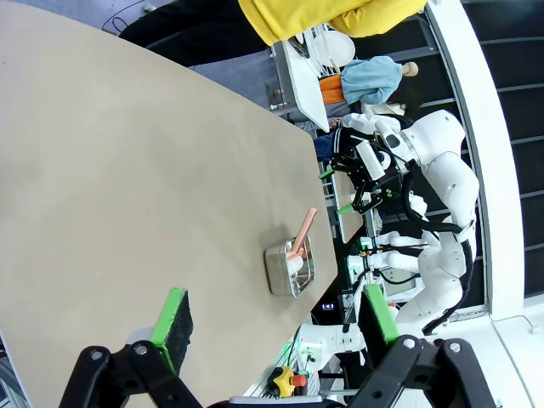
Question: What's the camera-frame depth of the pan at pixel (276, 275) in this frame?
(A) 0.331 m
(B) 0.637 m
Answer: (B)

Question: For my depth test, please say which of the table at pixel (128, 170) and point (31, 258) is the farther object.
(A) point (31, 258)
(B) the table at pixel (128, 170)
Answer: (B)

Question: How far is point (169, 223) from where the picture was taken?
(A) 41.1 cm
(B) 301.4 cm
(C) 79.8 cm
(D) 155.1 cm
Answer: (A)

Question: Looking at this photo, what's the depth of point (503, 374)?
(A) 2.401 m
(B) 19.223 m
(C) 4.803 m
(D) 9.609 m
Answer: (A)

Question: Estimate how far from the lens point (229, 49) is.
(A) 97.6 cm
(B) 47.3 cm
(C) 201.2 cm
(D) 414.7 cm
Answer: (A)

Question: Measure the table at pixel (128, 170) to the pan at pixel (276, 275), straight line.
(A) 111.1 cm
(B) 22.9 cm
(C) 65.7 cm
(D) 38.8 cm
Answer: (D)

